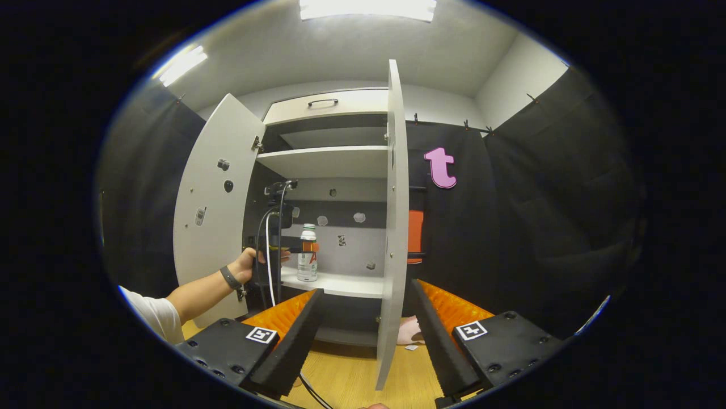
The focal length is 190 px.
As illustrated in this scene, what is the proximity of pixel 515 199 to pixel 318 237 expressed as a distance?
1098 millimetres

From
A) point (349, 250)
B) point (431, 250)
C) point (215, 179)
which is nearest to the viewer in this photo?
point (215, 179)

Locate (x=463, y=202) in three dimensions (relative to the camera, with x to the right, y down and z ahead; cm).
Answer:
(57.3, -4.1, 93.7)

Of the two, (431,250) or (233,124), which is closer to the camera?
(233,124)

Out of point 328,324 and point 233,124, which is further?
point 328,324

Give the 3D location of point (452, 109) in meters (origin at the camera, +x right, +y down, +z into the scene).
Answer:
(1.057, -1.328, 1.670)

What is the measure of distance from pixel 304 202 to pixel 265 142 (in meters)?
0.382

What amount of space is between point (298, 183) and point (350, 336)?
0.829 m

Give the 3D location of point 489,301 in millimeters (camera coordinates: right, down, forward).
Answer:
(751, 632, 759)

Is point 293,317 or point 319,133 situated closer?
point 293,317

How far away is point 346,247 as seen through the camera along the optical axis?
0.807 meters

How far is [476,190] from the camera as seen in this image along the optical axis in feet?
3.048

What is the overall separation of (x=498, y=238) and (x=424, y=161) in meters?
0.695

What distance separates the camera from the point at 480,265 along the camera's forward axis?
0.834 m

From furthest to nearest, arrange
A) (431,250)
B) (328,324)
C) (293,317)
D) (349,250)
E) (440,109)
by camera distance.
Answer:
(440,109), (431,250), (349,250), (328,324), (293,317)

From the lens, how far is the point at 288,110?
1.940 ft

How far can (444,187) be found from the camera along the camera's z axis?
97.2cm

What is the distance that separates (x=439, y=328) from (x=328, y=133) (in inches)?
31.31

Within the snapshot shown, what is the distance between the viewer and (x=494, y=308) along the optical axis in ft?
2.365

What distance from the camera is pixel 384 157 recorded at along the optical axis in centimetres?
57.4

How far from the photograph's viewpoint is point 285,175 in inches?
31.68

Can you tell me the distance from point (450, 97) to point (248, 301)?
2.847 metres

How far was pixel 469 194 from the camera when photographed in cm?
93.6
